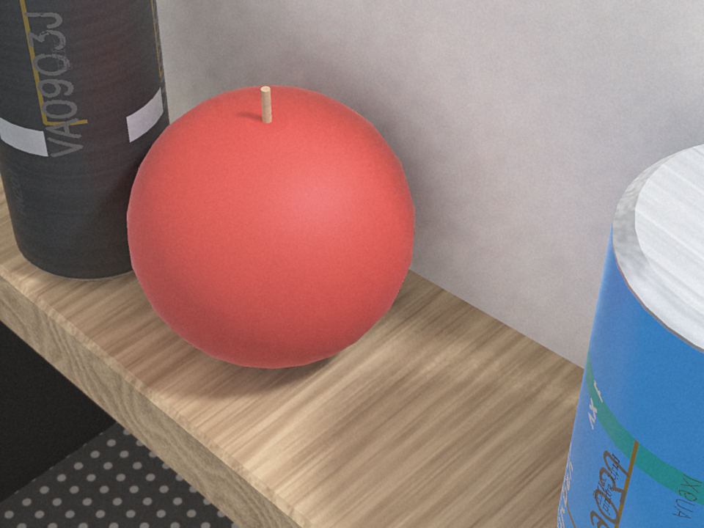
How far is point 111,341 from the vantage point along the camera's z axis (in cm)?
39.5

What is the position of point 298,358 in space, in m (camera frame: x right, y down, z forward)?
(-0.015, 0.026, 0.360)

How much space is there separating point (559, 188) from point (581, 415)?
0.244 feet

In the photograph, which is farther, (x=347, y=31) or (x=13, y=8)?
(x=347, y=31)

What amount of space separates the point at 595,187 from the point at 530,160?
0.067 feet

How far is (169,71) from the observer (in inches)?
17.72

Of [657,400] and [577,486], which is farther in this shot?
[577,486]

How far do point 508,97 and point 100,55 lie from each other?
111mm

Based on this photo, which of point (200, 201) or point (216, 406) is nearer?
point (200, 201)

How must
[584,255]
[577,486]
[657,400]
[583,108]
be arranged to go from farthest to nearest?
[584,255] > [583,108] > [577,486] > [657,400]

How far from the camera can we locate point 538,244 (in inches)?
14.66

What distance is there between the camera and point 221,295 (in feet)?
1.123

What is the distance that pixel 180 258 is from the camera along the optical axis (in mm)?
344

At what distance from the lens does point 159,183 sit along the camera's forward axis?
350 mm

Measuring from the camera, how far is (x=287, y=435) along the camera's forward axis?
0.369 metres

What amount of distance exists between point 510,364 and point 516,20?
108 mm

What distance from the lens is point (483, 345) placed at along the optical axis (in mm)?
395

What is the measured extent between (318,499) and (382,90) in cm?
11.9

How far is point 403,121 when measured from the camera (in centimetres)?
38.3

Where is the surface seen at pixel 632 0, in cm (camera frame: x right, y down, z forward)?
(6.5, -6.1, 30.6)

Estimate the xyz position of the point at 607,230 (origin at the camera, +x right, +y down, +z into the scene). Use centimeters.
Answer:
(6.8, -0.9, 35.1)

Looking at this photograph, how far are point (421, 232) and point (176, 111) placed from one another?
10.9 cm

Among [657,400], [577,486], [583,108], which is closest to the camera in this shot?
[657,400]
